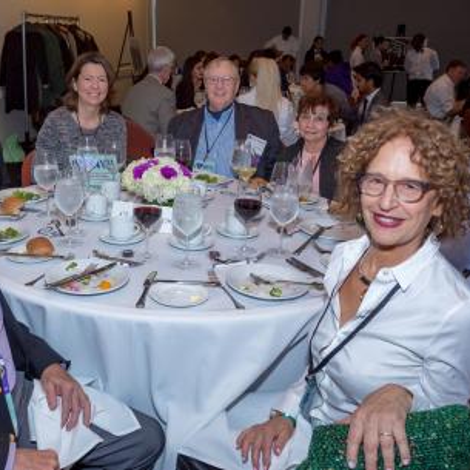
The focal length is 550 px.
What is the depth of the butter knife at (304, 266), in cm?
181.4
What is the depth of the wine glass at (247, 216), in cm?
189.0
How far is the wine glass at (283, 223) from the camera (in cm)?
184.8
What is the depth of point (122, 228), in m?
2.00
